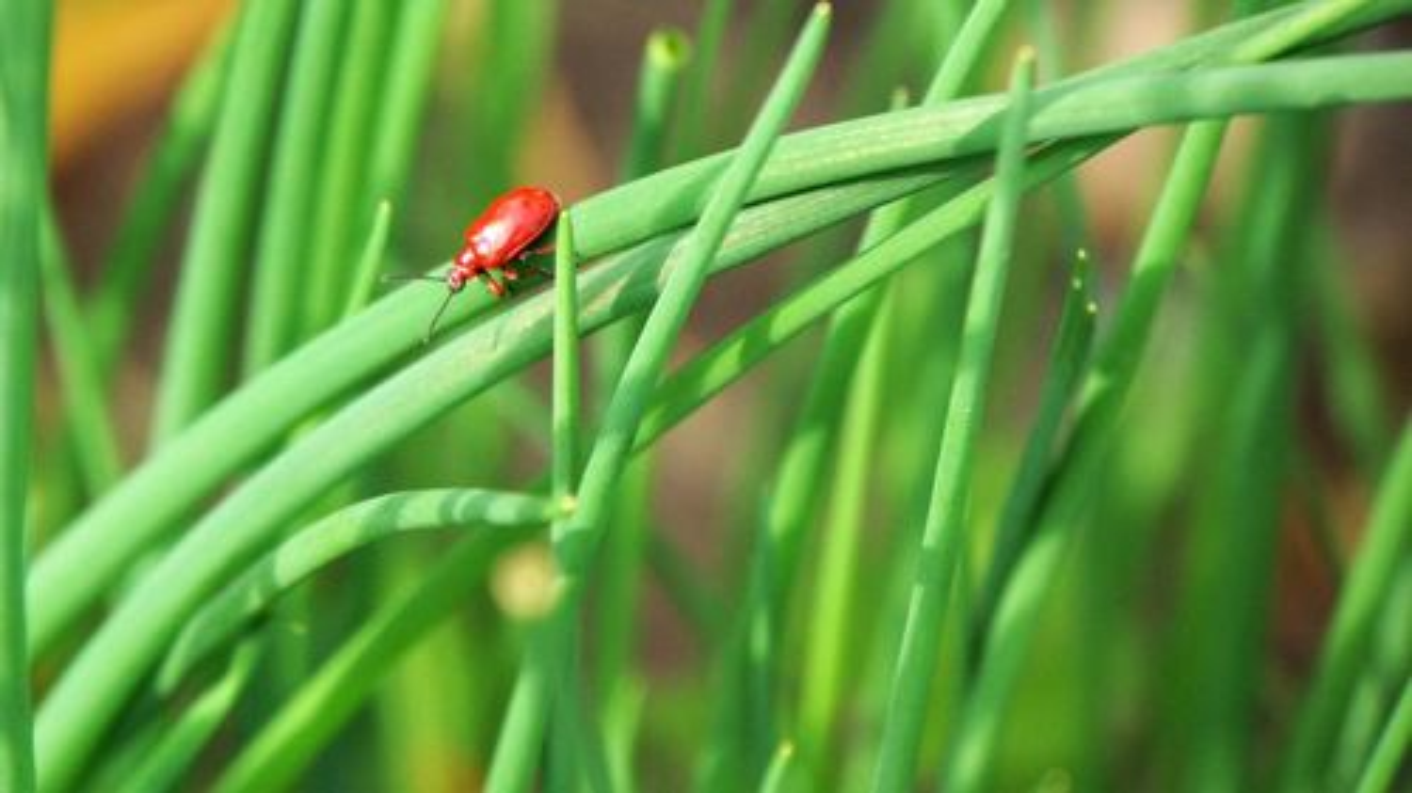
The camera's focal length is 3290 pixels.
Do you know how wide the thin green leaf at (331, 551) is? A rough figure will do.
Answer: Approx. 2 mm.
Distance, the thin green leaf at (331, 551) to the beetle's red shell at (509, 227)? A rough figure will do.
Answer: Approx. 25 mm.
Tell me how far into the scene the beetle's red shell sits, measured from the camera. A rough figure will do.
Answer: Approx. 171 mm.
